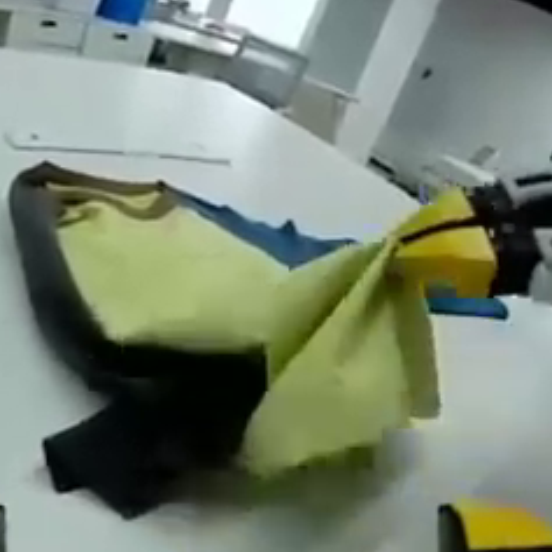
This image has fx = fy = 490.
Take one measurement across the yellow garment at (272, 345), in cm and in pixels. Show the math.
Physical size ≈ 18.0 cm
Endpoints: (96, 316), (434, 373)
Size in pixels = sqrt((434 - 96)^2 + (373 - 316)^2) = 343 px
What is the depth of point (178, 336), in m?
0.252
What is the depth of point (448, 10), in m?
4.346
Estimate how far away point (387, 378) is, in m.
0.215
